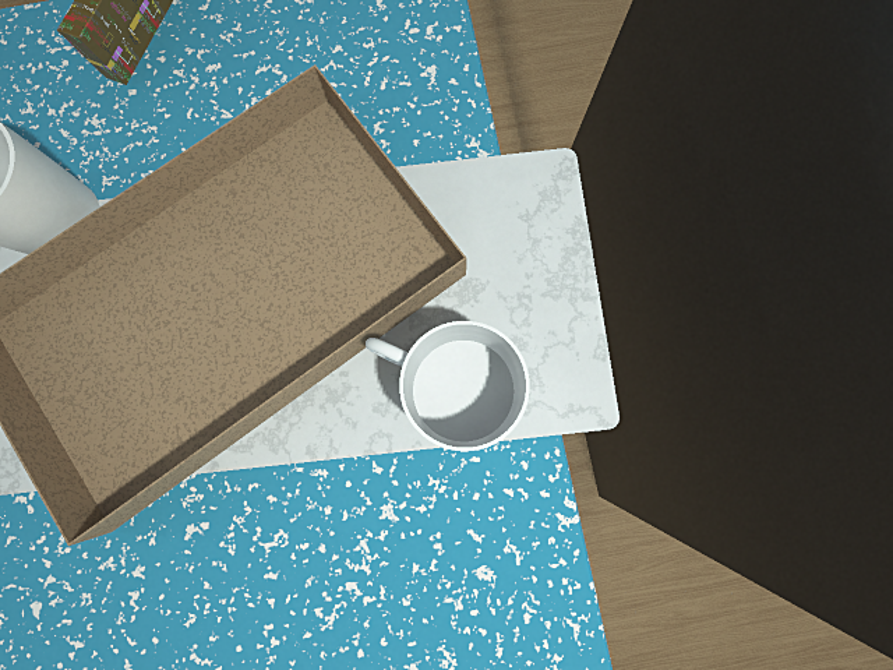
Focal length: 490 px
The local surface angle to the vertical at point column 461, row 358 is 90°.
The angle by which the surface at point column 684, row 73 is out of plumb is 0°.
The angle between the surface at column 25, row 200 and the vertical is 4°.
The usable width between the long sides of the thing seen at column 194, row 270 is 8.5 in.
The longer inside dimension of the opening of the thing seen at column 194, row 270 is 14.4 in.
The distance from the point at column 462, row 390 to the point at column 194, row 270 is 10.4 in.
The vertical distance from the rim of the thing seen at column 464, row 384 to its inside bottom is 2.7 in.
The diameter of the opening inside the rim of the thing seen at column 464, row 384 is 3.4 in.
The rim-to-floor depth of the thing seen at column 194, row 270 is 1.8 in.
